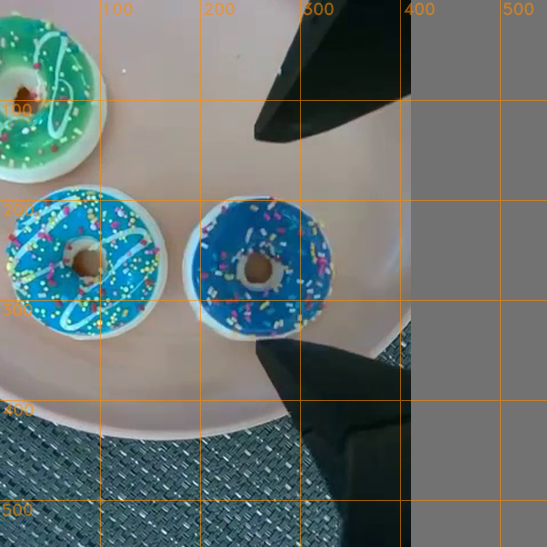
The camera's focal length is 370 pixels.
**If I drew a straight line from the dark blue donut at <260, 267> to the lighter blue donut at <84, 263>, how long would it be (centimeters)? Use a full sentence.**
From the dark blue donut at <260, 267> to the lighter blue donut at <84, 263> it is 5.6 centimetres.

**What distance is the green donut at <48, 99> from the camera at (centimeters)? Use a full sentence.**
The z-distance from the camera to the green donut at <48, 99> is 11.2 centimetres.

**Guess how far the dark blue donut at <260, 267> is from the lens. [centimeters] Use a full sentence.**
From the viewpoint of this photo, the dark blue donut at <260, 267> is 11.8 centimetres away.

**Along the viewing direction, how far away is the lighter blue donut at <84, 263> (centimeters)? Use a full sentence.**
Along the camera's viewing axis, the lighter blue donut at <84, 263> is 12.0 centimetres out.

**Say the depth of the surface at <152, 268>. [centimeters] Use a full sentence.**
The surface at <152, 268> lies at roughly 11.4 centimetres from the camera.

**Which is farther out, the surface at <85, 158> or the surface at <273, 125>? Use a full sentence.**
Of the two, the surface at <85, 158> and the surface at <273, 125>, the farther is the surface at <85, 158>.

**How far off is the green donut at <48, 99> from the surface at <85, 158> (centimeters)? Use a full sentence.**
The direct distance between the surface at <85, 158> and the green donut at <48, 99> works out to 2.1 centimetres.

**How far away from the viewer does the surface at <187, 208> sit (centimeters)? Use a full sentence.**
From where the picture was taken, the surface at <187, 208> is about 13.2 centimetres away.

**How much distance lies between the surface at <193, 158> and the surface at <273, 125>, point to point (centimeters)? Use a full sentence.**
The estimated distance from the surface at <273, 125> to the surface at <193, 158> is 4.3 centimetres.

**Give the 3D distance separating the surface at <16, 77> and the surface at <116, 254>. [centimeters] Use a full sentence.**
The real-world distance between the surface at <16, 77> and the surface at <116, 254> is approximately 6.2 centimetres.

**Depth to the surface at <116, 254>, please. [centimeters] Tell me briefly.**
The depth of the surface at <116, 254> is 11.3 centimetres.

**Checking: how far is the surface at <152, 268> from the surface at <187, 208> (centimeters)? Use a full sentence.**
Measured in 3D, the distance from the surface at <152, 268> to the surface at <187, 208> is 3.0 centimetres.

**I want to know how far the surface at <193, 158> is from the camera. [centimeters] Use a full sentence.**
The z-distance from the camera to the surface at <193, 158> is 13.2 centimetres.

